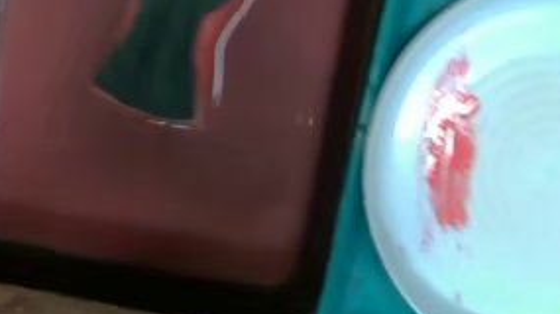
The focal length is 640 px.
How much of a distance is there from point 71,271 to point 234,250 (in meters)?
0.081

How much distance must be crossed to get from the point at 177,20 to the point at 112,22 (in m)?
0.043

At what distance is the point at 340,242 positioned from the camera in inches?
12.14

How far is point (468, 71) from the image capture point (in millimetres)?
310

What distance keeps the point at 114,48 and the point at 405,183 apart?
0.152 meters

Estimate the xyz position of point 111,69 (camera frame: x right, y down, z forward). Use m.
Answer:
(-0.076, -0.039, 0.283)

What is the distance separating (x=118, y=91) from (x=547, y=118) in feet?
0.669

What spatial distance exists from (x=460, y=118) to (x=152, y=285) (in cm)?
17.1

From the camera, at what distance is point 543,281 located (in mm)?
321

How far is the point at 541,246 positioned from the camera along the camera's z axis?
0.319m

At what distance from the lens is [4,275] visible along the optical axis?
0.994ft

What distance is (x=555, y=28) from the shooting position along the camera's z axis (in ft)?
1.009

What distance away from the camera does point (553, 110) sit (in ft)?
1.029

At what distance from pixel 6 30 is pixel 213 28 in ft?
0.335

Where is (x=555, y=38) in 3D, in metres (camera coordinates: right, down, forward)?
(0.131, -0.057, 0.309)

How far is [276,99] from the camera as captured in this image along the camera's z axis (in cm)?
31.0

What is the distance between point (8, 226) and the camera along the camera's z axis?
31.3 cm

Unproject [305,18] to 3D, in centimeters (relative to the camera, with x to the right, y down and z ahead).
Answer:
(1.2, -6.7, 30.7)
